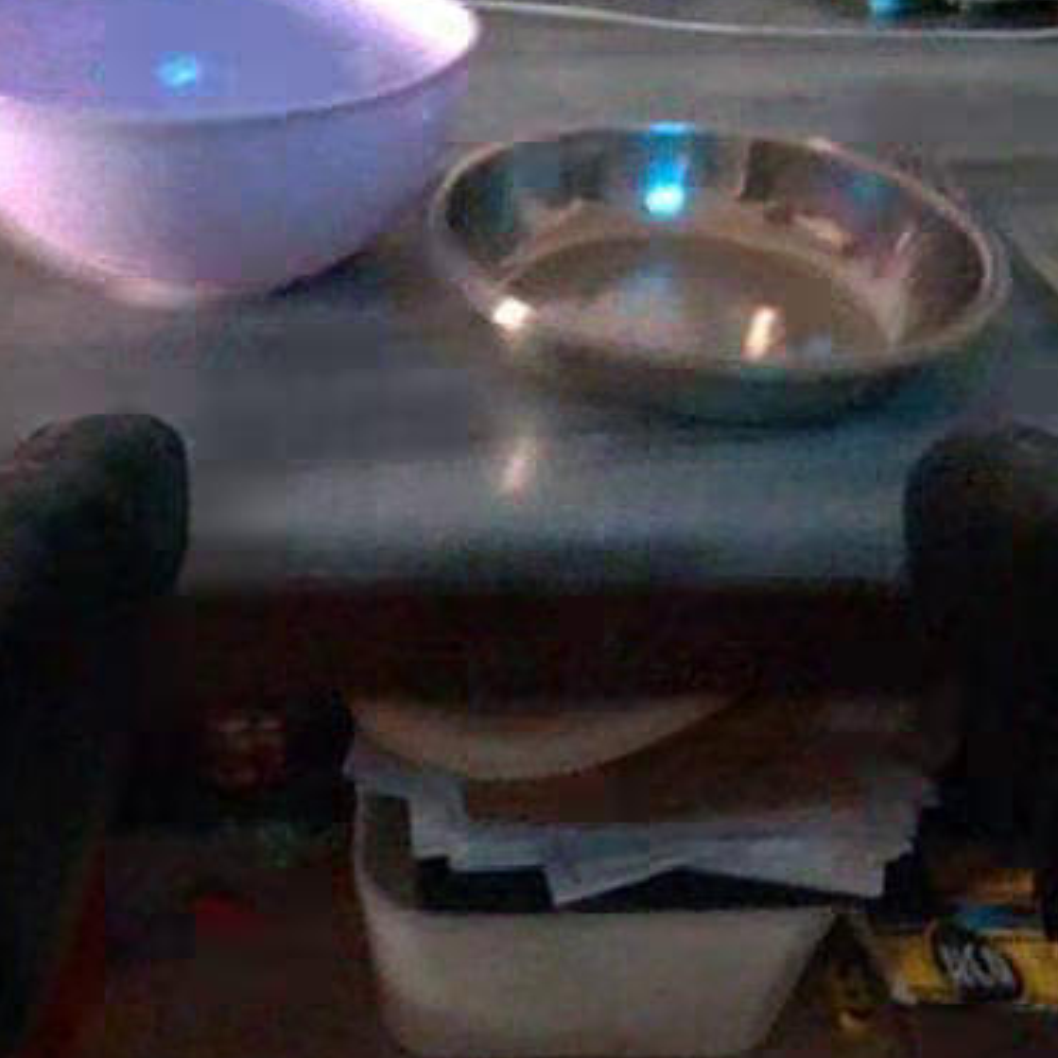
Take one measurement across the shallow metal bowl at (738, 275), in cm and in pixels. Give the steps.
Actual size: about 13.3 cm
Edges: (429, 239), (1001, 307)
Size in pixels = sqrt((1001 - 429)^2 + (307 - 239)^2) = 576 px
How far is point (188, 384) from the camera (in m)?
0.28
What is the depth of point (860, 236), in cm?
31.5
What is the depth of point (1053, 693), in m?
0.08
